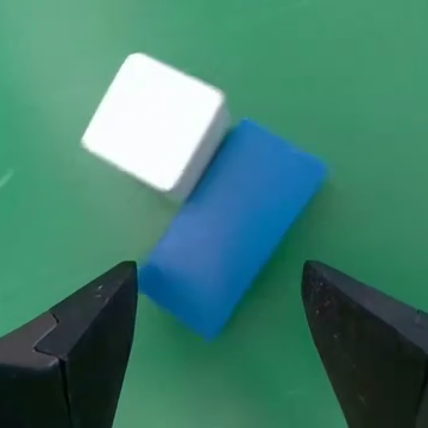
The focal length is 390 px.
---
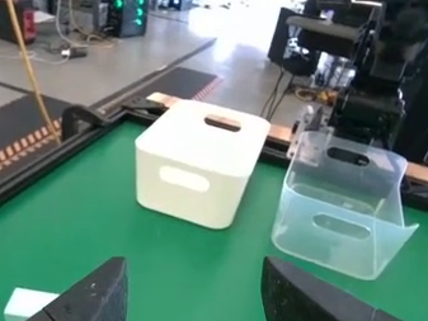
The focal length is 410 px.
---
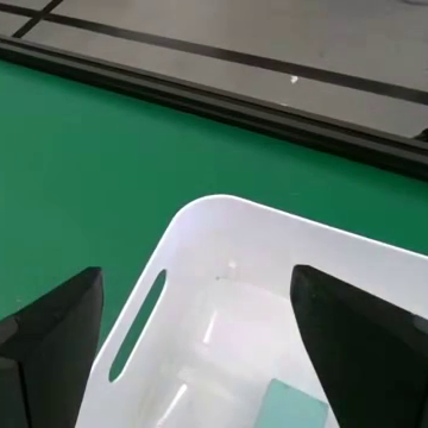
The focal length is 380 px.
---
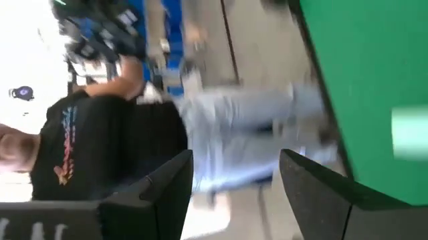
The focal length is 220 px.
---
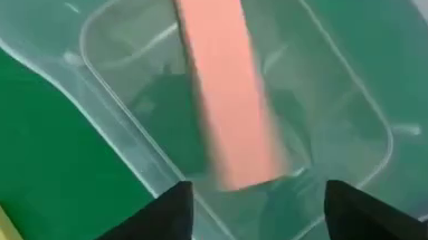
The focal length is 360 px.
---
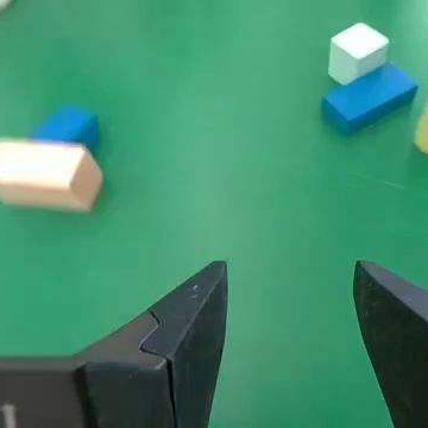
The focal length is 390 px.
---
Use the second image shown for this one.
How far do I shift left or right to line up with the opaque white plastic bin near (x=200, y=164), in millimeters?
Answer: 37 mm right.
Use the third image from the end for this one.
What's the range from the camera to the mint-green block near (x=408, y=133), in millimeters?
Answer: ~189 mm.
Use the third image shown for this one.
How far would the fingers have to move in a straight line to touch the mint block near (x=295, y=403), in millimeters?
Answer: ~119 mm.
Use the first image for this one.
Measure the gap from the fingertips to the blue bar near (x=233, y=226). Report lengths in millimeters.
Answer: ~17 mm.
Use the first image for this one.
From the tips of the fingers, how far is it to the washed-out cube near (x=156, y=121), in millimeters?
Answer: ~49 mm.
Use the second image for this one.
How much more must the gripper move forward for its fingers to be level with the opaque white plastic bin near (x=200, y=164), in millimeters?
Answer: ~348 mm.
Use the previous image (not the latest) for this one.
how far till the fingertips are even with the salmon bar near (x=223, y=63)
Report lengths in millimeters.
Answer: ~77 mm.
